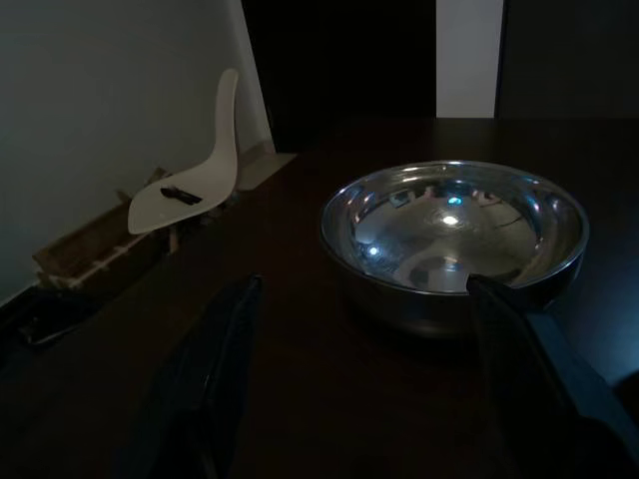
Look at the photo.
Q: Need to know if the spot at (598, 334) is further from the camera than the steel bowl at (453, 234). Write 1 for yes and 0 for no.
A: 0
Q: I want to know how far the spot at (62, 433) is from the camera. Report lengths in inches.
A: 9.3 in
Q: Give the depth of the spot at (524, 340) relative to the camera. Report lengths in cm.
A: 7.8 cm
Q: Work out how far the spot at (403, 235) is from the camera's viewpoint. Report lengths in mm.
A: 317 mm
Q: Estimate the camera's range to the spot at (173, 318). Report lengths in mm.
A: 309 mm
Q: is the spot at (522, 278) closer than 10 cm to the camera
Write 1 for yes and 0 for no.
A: 0
